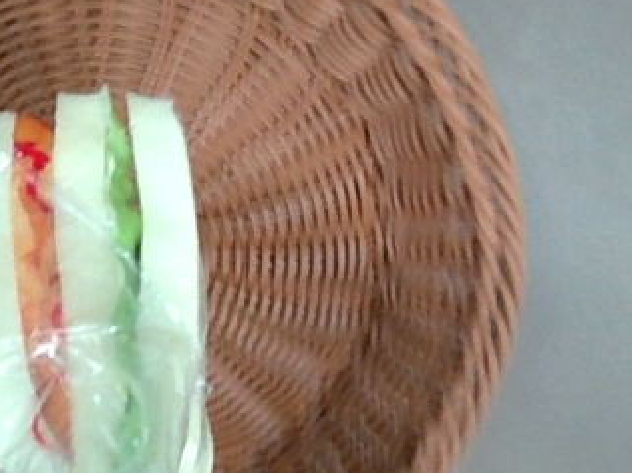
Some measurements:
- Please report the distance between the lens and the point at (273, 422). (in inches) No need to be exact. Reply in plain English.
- Estimated at 13 inches.
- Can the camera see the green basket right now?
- No.
